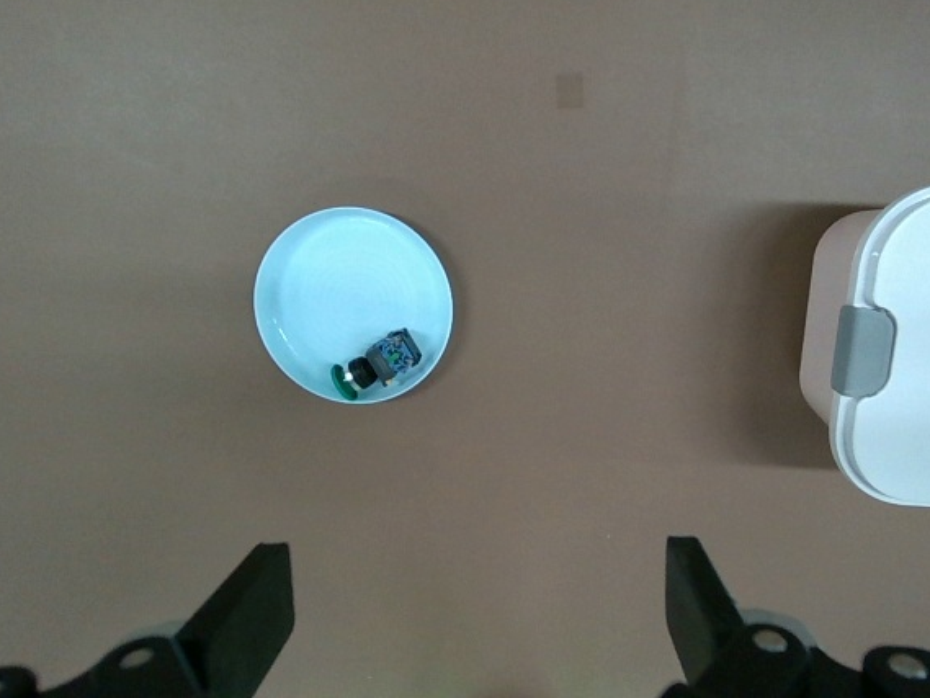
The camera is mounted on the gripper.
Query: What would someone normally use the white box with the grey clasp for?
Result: It is normally used for storing things under a closed lid.
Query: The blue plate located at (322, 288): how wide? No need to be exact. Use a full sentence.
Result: For the blue plate located at (322, 288), the width is 19 cm.
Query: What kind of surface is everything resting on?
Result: A plain, smooth brownish-grey surface
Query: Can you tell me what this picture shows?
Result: Seen from above, a small dark component with a green end sits on a round light blue plate, with a white lidded container to the right and two black gripper fingers at the bottom edge.
